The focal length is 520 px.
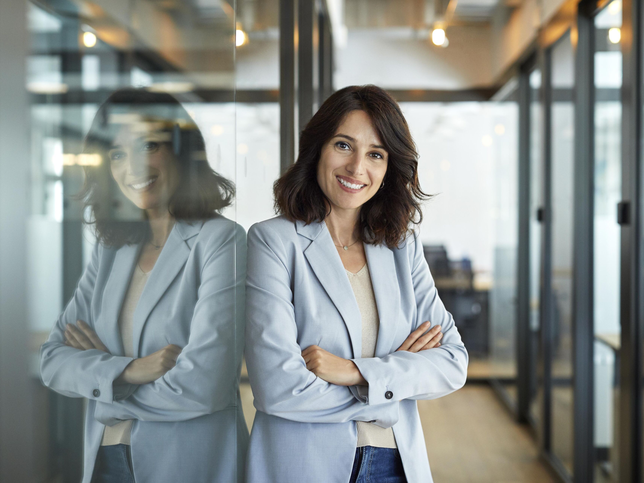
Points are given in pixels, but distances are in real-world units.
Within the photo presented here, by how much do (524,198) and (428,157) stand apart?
970 millimetres

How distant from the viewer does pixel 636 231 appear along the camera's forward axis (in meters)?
2.24

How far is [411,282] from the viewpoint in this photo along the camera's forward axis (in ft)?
4.88

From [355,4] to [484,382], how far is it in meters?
2.65

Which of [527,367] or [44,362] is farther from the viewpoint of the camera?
[527,367]

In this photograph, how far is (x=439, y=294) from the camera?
337 cm

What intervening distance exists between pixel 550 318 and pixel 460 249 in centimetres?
68

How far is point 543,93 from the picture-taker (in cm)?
318

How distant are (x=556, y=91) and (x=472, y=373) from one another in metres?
1.98

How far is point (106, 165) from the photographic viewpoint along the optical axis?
0.89m

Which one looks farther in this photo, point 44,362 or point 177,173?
point 177,173

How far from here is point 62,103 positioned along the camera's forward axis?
2.56 ft

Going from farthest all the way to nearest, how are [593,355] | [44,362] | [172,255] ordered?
[593,355]
[172,255]
[44,362]

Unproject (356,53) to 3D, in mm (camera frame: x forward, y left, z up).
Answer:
(2932, -193, 1055)

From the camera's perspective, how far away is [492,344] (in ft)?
12.0

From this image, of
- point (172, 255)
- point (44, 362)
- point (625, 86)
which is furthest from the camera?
point (625, 86)

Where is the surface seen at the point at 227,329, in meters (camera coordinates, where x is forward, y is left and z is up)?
(1.32, 0.24, -0.22)

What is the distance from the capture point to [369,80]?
9.52 ft

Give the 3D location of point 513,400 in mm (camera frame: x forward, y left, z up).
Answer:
(3721, -1371, -1139)

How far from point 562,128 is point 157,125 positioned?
104 inches

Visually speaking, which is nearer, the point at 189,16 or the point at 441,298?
the point at 189,16

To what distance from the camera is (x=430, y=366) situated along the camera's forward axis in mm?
1353

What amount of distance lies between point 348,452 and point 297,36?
172 cm
